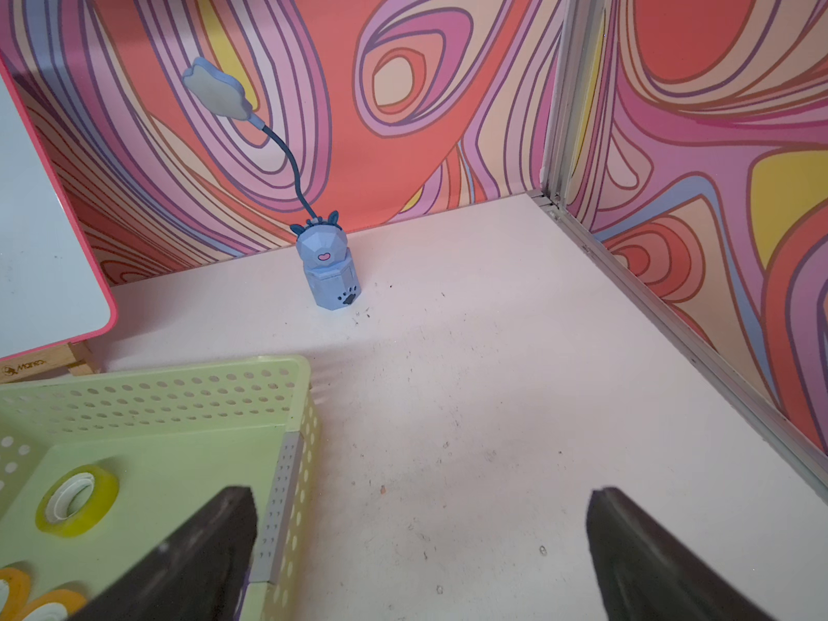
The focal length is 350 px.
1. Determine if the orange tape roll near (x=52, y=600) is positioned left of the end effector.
Yes.
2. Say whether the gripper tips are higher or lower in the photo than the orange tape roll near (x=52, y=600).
Higher.
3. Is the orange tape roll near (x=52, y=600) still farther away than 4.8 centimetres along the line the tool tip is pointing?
Yes.
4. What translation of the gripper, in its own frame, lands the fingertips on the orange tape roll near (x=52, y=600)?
Left: 27.3 centimetres, down: 19.9 centimetres, forward: 7.2 centimetres.
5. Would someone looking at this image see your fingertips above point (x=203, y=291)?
No.
